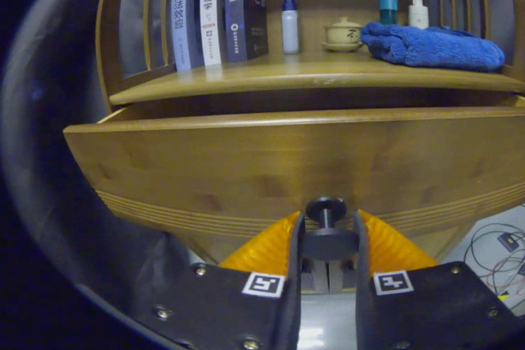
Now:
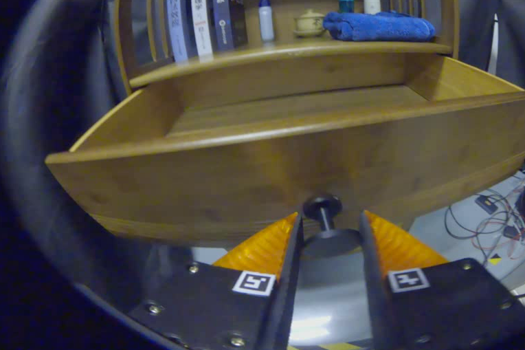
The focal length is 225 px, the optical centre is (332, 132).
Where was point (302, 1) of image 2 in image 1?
[335, 6]
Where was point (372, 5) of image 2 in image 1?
[418, 17]
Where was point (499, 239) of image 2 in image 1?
[513, 277]
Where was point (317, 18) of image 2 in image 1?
[352, 29]
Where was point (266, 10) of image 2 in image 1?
[291, 15]
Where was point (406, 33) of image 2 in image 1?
[475, 60]
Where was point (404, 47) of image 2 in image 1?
[475, 81]
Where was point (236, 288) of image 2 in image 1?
on the gripper
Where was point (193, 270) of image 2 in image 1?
on the gripper
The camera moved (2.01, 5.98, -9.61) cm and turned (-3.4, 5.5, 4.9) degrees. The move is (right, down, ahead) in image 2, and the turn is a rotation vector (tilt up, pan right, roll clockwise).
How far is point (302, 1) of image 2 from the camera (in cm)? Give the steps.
Match in image 1: (335, 6)
Lens distortion: too large to triangulate
Estimated depth ≈ 52.6 cm
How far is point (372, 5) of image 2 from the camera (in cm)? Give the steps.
Match in image 1: (418, 17)
Lens distortion: too large to triangulate
Estimated depth ≈ 48.7 cm
